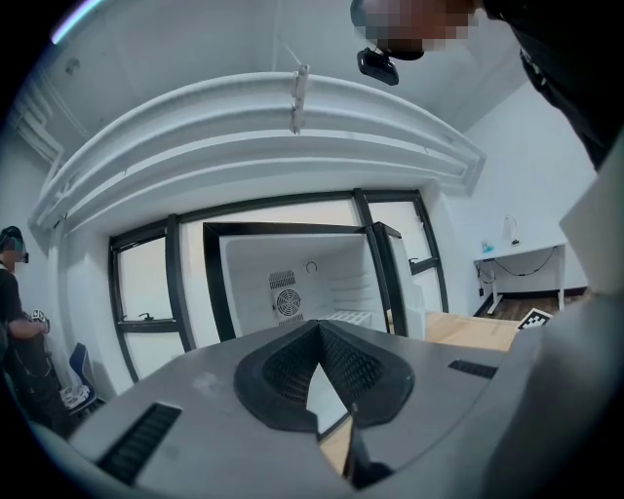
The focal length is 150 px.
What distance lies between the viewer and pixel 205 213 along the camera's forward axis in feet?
3.39

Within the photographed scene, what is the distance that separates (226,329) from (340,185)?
1.30 m

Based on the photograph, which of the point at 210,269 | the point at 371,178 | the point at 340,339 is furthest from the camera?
the point at 371,178

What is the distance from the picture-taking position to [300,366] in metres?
0.08

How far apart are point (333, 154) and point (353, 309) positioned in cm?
110.3

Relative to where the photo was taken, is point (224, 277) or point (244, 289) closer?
point (224, 277)

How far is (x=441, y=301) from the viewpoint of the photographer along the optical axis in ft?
4.62

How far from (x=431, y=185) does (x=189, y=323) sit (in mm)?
2727

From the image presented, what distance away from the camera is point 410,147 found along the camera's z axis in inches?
42.27

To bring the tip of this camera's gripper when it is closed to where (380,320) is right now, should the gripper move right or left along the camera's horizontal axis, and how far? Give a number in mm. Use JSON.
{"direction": "right", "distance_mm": 191}

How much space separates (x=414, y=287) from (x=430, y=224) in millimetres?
1336

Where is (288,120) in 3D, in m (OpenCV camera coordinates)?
(-0.154, -0.758, 0.690)

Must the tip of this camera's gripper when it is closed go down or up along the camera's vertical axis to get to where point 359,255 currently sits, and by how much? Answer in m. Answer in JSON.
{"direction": "up", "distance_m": 0.035}

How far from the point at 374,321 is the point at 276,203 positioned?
1098 mm

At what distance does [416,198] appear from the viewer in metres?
1.53

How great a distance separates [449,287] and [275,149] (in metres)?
2.22

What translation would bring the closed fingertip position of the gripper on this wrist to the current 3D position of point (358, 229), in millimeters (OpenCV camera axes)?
(116, -111, 295)

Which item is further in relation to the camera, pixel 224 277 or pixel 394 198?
pixel 394 198

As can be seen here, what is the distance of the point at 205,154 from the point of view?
0.76 metres

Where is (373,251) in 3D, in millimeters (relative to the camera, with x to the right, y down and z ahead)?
(177, 6, 421)

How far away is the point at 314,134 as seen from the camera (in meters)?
0.87

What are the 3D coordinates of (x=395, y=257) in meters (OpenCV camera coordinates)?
(0.237, 0.023, 0.401)

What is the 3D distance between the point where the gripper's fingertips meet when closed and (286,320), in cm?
36.5

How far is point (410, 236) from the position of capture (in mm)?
1441

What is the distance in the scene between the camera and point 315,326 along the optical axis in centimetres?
10.0

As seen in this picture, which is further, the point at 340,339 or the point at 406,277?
the point at 406,277

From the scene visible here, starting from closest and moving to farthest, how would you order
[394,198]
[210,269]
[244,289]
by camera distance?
[210,269] < [244,289] < [394,198]
